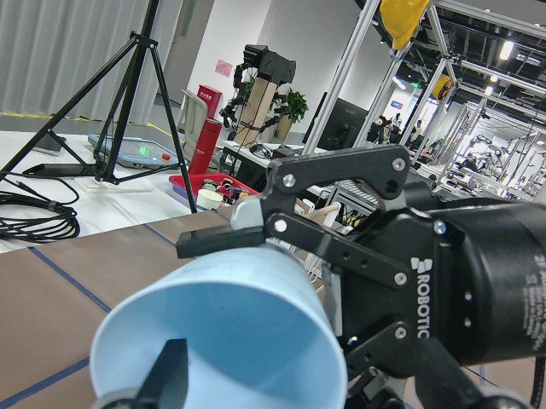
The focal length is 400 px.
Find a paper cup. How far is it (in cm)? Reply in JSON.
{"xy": [264, 351], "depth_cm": 17.9}
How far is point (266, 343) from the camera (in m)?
0.181
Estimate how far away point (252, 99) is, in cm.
217.8
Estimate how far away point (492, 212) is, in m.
0.183
